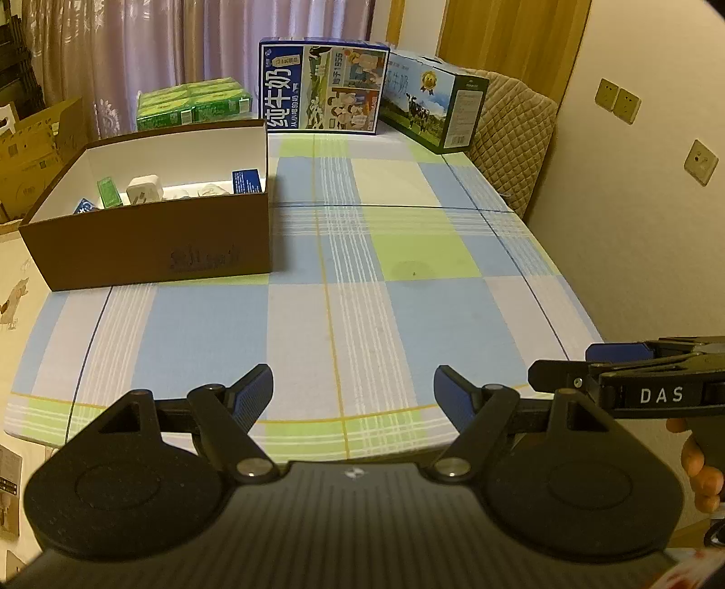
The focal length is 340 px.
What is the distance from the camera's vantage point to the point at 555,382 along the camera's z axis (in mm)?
162

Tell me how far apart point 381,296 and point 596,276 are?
2.810 ft

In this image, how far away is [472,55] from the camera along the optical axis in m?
0.747

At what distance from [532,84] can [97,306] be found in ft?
4.008

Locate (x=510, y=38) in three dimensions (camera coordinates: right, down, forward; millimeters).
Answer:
(455, -727, 704)

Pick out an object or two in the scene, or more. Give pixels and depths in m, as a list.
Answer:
- white plug adapter (143, 191): 0.456 m
- brown cardboard box (150, 240): 0.337 m
- table (408, 317): 0.396 m
- tabletop (363, 317): 0.388 m
- green packet (109, 191): 0.414 m
- dark blue box (247, 181): 0.443 m

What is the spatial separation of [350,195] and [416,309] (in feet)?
0.840

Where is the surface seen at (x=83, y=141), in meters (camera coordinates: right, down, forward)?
(-1.097, -0.594, 0.942)

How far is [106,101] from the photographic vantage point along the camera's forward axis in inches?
47.69

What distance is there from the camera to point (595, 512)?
0.038 m

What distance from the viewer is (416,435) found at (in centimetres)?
29.4

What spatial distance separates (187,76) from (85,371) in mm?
1546

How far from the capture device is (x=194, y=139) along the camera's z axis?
1.571 ft

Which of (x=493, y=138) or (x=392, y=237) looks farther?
(x=493, y=138)

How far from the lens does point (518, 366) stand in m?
0.358

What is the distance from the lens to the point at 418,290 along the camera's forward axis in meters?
0.429

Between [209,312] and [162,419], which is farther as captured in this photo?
[209,312]

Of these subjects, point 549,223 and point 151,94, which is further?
point 549,223
